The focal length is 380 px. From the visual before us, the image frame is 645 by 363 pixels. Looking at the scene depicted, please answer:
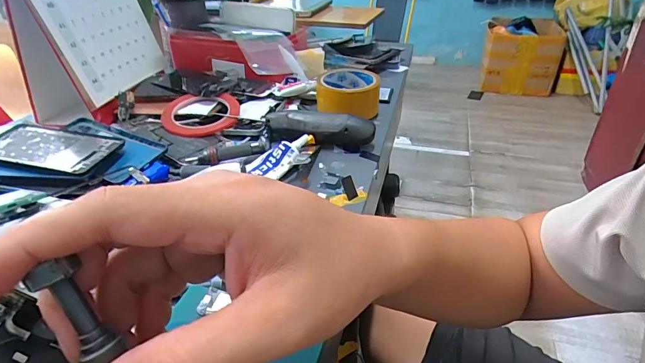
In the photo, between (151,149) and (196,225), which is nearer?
(196,225)

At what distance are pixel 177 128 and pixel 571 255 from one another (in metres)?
0.464

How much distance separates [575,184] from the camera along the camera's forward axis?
1.662 m

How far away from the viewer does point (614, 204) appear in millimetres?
275

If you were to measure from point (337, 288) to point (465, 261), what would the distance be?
141mm

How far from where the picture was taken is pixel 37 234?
12.2 cm

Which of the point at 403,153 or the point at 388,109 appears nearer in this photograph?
the point at 388,109

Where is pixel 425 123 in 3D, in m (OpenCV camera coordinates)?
(0.624, -0.349, 2.288)

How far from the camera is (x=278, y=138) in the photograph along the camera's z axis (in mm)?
510

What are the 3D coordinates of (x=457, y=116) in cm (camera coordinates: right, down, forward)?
(82.2, -39.7, 230.2)

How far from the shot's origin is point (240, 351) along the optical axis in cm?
13.3

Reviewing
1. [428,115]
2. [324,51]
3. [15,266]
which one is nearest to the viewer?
[15,266]

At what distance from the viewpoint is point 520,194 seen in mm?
1605

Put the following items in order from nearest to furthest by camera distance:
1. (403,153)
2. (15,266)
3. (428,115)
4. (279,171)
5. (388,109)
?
(15,266), (279,171), (388,109), (403,153), (428,115)

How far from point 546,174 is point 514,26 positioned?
1.284 m

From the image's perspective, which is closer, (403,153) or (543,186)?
(543,186)

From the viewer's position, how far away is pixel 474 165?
182.9 cm

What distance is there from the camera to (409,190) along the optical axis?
1690mm

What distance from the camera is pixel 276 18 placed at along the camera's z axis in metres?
0.771

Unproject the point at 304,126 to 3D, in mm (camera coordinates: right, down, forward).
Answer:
(-24, -72, 491)

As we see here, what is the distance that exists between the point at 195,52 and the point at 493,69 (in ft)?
7.442

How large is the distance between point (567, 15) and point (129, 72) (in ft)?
8.418

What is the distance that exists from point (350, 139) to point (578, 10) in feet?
8.041
